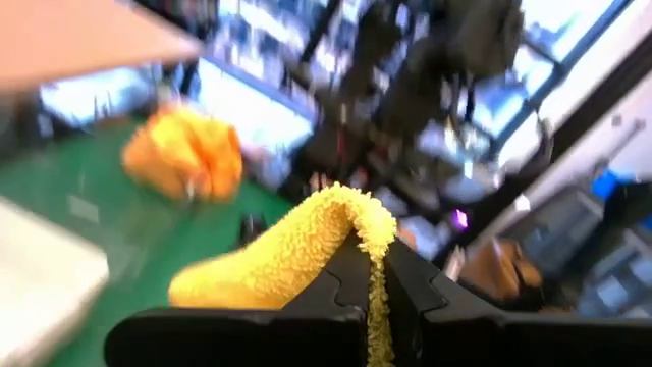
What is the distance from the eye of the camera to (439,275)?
0.232 feet

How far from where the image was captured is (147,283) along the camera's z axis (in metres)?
0.415

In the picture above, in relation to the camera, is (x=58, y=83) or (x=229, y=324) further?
(x=58, y=83)

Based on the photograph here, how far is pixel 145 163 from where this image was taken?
505mm

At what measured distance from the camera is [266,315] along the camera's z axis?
3.6 centimetres

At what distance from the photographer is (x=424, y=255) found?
2.710 ft

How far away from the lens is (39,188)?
1.440 ft

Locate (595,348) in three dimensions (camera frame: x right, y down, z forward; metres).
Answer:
(0.028, 0.017, 0.034)

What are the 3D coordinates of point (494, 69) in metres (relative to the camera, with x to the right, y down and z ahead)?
(0.147, -0.104, 0.290)

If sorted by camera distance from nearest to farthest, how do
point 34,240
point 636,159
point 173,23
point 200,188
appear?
point 34,240 → point 200,188 → point 173,23 → point 636,159

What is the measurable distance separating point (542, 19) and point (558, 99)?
742 mm

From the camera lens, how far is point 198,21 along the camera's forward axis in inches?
67.43

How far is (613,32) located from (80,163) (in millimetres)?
3689

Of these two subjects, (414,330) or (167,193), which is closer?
(414,330)

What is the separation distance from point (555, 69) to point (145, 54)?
11.420 ft

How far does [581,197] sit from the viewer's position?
127.4 centimetres

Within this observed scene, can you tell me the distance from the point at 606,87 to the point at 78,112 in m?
0.886

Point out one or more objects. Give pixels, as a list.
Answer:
- yellow towel (295, 250)
